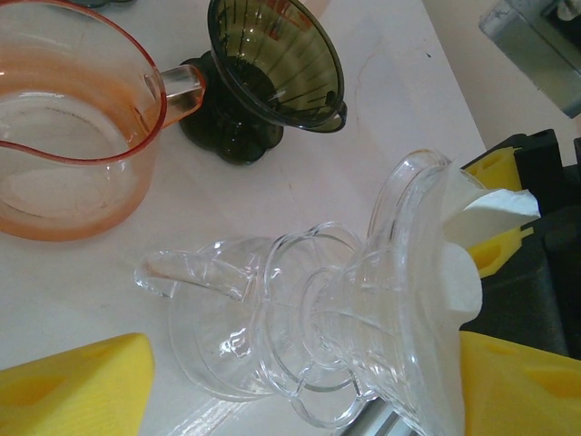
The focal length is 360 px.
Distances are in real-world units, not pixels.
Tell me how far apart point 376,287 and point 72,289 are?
0.582 feet

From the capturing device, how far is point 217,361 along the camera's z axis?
9.32 inches

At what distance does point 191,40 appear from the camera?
29.1 centimetres

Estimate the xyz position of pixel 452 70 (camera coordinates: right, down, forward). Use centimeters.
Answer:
(29.9, -27.2, 65.5)

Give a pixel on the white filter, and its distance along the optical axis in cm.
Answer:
(457,272), 9.1 cm

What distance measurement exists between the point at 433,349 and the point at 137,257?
19.0 centimetres

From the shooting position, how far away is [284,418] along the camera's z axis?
256 millimetres

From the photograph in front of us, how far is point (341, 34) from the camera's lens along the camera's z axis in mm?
425

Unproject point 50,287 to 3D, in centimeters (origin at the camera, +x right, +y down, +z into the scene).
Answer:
(-13.1, 3.8, 19.2)

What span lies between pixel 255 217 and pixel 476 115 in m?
0.554

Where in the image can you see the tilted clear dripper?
(363,300)

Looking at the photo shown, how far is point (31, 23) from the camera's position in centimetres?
15.1

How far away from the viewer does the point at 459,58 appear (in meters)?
0.640

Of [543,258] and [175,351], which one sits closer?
[543,258]

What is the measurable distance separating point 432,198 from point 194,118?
20.7 centimetres

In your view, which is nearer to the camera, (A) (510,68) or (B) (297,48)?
(B) (297,48)

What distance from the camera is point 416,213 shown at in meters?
0.094

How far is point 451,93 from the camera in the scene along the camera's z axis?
579 millimetres

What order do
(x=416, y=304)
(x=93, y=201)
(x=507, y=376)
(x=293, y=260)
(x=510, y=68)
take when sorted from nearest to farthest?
(x=507, y=376), (x=416, y=304), (x=293, y=260), (x=93, y=201), (x=510, y=68)
